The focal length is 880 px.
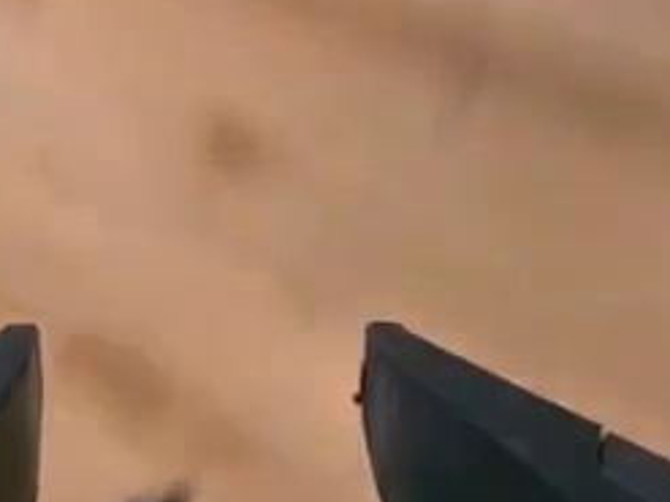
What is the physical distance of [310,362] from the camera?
0.733ft

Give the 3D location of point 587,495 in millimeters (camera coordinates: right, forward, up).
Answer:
(18, 73, -18)

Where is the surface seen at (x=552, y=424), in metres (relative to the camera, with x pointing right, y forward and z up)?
(0.019, 0.086, -0.015)

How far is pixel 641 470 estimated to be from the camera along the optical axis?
0.258ft

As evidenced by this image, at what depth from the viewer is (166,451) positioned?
231mm

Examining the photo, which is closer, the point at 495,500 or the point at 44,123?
the point at 495,500

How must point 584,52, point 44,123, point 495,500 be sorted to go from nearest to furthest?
point 495,500
point 584,52
point 44,123

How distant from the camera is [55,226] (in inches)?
9.24

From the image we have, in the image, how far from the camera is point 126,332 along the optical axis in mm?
232

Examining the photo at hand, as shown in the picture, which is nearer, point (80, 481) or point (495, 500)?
point (495, 500)

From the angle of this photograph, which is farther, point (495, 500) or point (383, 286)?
point (383, 286)

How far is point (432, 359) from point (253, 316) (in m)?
0.13

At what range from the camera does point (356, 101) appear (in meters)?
0.22

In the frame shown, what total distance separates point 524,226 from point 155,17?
0.10 metres

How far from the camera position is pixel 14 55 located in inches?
9.26

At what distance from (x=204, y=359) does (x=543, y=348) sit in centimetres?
8.0

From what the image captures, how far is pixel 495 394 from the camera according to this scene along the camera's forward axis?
92 mm

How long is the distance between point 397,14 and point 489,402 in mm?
145

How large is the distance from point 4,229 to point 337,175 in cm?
9.5

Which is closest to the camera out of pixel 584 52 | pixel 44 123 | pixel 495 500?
pixel 495 500

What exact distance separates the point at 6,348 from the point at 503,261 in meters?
0.14

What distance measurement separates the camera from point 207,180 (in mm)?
226

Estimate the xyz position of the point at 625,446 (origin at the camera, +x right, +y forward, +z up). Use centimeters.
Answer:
(2.4, 8.4, -1.7)
